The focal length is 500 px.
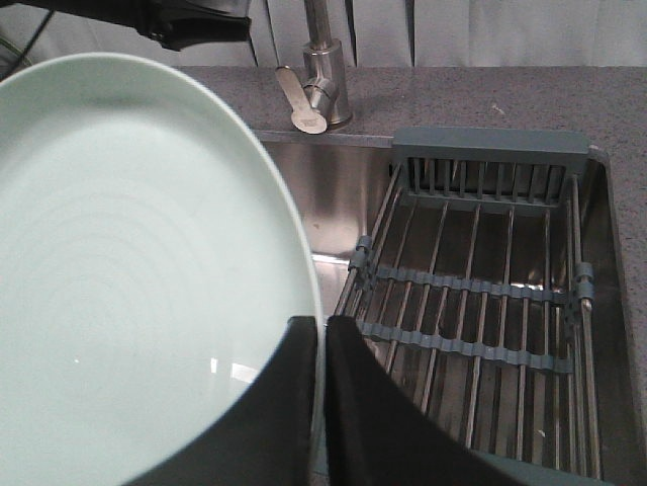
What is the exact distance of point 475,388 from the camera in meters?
0.404

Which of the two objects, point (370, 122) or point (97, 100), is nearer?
point (97, 100)

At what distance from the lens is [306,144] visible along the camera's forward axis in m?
0.617

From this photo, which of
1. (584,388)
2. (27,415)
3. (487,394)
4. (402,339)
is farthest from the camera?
(402,339)

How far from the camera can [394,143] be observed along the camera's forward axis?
22.05 inches

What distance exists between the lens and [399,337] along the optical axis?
44.7 centimetres

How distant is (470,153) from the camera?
1.753ft

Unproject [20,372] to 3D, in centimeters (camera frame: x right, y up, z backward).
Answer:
(-10.3, -4.9, -17.3)

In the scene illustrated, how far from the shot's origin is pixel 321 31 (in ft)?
1.814

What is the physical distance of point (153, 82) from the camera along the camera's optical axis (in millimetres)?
164

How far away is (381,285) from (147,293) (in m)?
0.353

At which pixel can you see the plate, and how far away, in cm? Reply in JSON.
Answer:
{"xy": [132, 274], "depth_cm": 16.9}

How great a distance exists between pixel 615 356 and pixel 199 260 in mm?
324

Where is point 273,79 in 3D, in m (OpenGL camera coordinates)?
(-0.071, 0.218, -0.737)

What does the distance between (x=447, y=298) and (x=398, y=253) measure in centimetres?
7.0

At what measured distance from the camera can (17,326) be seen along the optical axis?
177mm

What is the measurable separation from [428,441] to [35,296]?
0.159 meters

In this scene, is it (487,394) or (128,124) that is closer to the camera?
(128,124)
